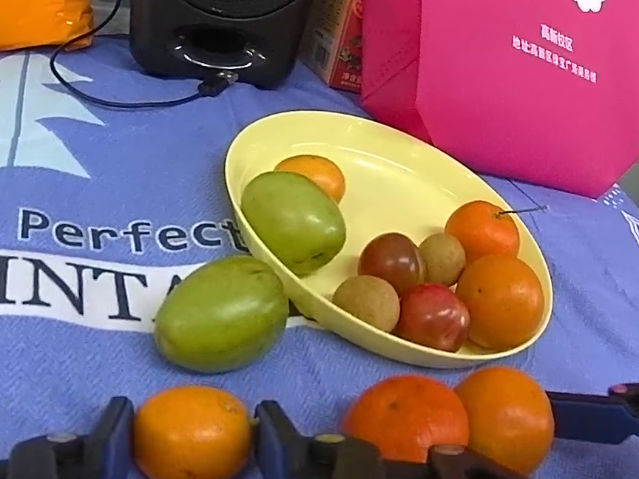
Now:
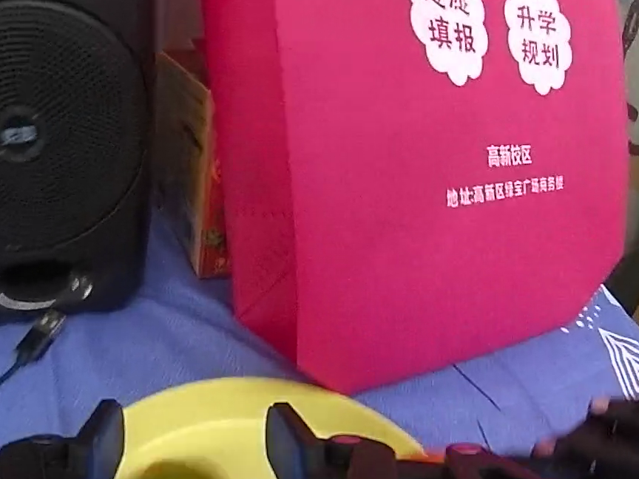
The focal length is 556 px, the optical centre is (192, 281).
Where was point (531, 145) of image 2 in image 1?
[573, 39]
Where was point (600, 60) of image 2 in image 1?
[629, 4]
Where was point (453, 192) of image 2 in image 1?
[517, 39]
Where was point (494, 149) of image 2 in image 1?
[546, 28]
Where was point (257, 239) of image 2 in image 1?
[389, 33]
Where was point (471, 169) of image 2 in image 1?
[530, 31]
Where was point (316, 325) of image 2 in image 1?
[427, 83]
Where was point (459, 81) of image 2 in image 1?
out of view
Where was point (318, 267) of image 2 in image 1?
[432, 44]
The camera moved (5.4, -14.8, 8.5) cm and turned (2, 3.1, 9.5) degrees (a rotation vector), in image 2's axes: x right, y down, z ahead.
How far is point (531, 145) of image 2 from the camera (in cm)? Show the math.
Match in image 1: (573, 39)
Lens distortion: too large to triangulate
Depth ≈ 27.2 cm
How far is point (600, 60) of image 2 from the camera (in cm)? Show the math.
Match in image 1: (629, 4)
Lens distortion: too large to triangulate
Depth ≈ 28.0 cm
